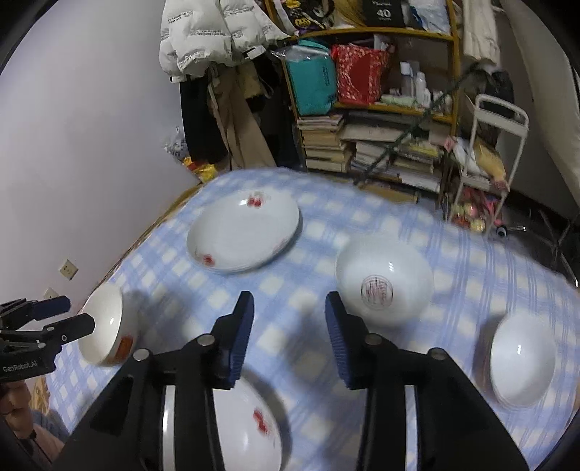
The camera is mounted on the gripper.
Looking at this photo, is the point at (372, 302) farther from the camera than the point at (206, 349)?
yes
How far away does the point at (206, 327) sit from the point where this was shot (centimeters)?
26.0 centimeters
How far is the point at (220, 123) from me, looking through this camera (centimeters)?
90.1 centimeters
